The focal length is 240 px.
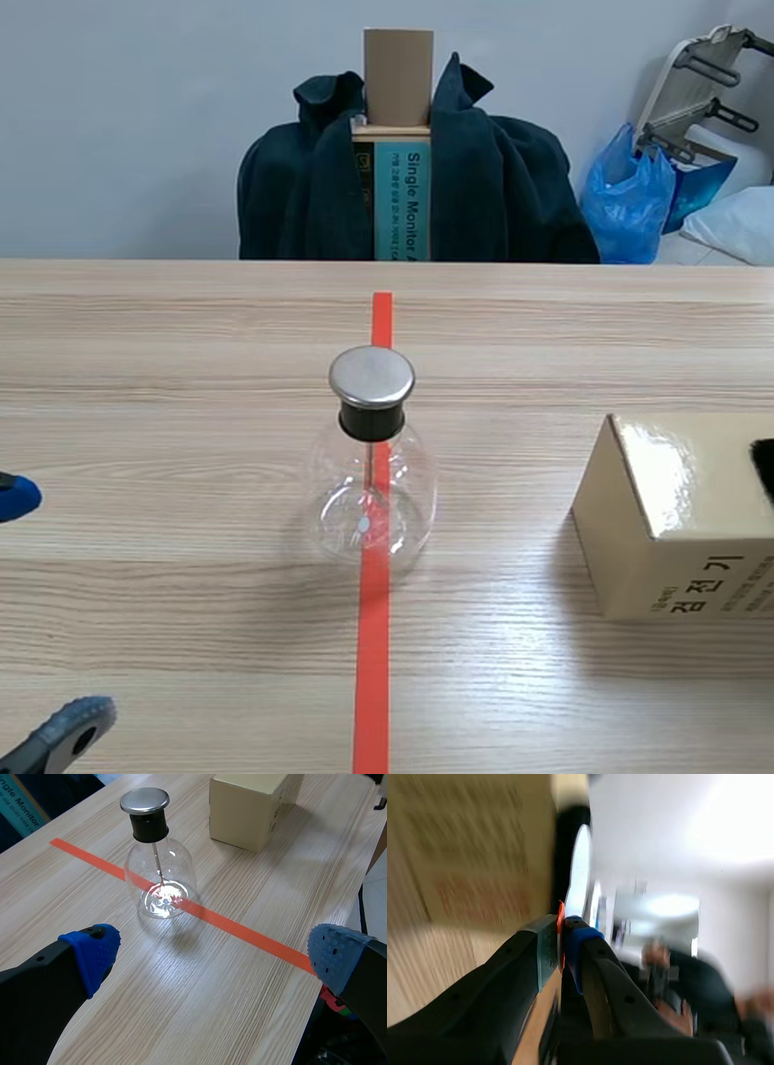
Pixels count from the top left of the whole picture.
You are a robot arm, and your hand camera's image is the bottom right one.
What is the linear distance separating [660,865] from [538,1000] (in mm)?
1882

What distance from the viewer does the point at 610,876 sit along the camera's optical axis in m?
2.501

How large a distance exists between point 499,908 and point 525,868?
3.8 centimetres

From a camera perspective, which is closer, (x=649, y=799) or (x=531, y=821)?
(x=531, y=821)

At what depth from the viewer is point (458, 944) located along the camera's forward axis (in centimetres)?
22.6

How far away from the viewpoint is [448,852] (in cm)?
14.8

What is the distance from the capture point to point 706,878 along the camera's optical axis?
2.180 metres

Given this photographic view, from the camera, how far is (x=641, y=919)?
2.453 meters

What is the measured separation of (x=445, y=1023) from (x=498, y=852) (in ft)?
0.357

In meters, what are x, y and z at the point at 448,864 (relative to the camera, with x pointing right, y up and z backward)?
(-0.088, 0.035, -0.153)

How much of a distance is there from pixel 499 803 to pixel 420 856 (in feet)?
0.234

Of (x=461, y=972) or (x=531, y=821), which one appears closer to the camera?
(x=531, y=821)

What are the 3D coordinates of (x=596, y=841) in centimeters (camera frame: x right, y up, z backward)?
(10.6, 63.4, -197.7)

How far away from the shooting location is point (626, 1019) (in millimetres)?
60

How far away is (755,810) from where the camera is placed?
4.216 feet

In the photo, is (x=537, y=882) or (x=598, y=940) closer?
(x=598, y=940)

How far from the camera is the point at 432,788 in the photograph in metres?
0.128
